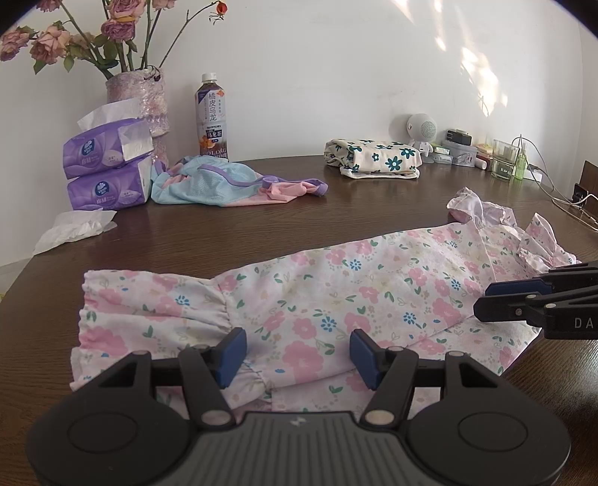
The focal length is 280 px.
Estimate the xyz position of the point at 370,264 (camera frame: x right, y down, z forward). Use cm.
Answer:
(5.8, -0.5, 22.1)

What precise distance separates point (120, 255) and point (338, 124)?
0.58 metres

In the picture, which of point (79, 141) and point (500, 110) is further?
point (500, 110)

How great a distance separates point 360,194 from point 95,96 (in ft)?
2.09

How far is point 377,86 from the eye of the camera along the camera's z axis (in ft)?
1.91

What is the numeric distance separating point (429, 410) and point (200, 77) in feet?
2.21

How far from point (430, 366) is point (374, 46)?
0.75m

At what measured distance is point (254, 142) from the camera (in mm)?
601

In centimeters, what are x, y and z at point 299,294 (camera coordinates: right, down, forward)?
(0.1, 1.7, 19.3)

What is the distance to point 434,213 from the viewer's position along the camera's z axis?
14.02 inches

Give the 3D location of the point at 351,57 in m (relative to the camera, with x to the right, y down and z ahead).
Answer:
(0.129, -0.525, 0.525)

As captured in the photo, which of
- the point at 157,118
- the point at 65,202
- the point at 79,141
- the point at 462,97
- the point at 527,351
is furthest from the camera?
the point at 462,97

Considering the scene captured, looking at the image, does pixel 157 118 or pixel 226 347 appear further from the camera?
pixel 157 118

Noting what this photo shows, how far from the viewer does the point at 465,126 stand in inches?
27.20

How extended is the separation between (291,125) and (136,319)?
60.2cm

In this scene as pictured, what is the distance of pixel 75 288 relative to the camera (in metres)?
0.22

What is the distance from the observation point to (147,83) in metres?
0.38

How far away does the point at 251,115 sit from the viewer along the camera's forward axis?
56.3 centimetres

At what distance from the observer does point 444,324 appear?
17.7 cm

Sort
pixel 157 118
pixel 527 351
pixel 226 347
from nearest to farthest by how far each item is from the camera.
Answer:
pixel 226 347 < pixel 527 351 < pixel 157 118

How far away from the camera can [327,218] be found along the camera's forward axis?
12.96 inches

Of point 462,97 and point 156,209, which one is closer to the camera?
point 156,209

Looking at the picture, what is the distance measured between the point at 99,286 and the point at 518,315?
0.26 m
